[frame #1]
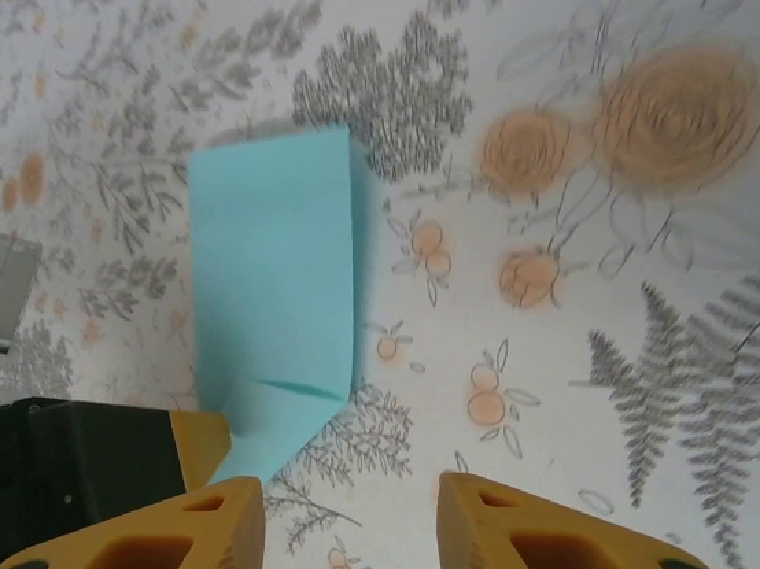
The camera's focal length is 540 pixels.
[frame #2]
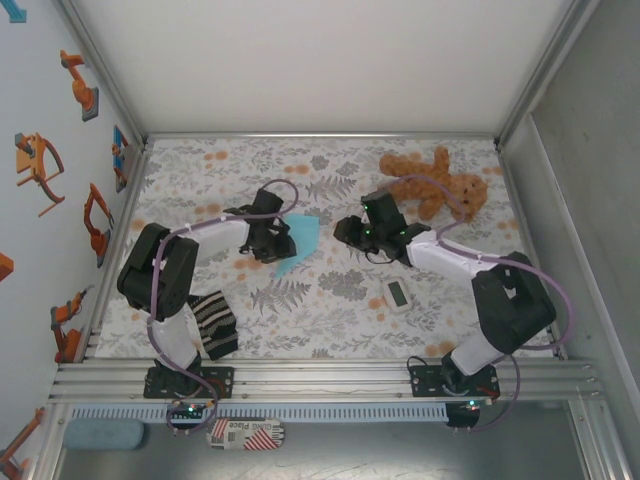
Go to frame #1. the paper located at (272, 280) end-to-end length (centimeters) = 14
